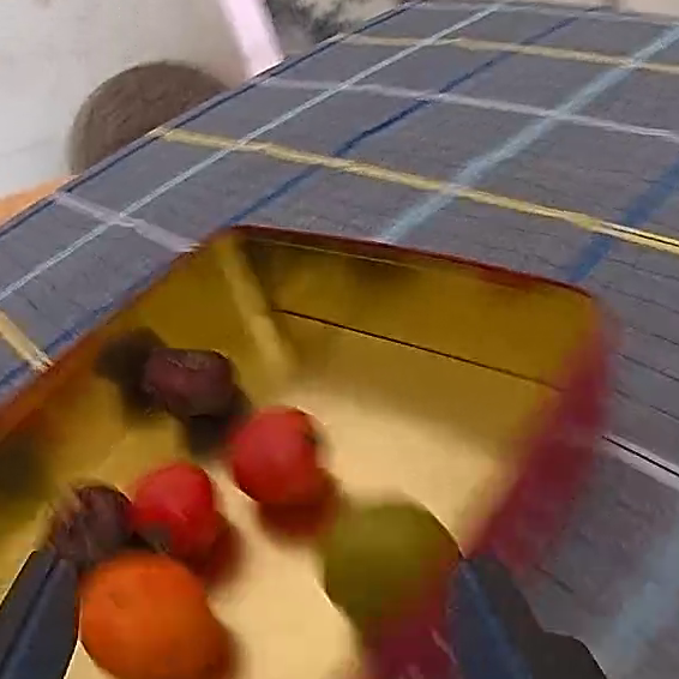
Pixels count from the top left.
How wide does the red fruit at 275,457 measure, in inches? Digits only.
1.2
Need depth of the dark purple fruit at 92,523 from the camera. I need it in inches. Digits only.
9.4
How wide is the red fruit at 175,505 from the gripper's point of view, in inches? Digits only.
1.1
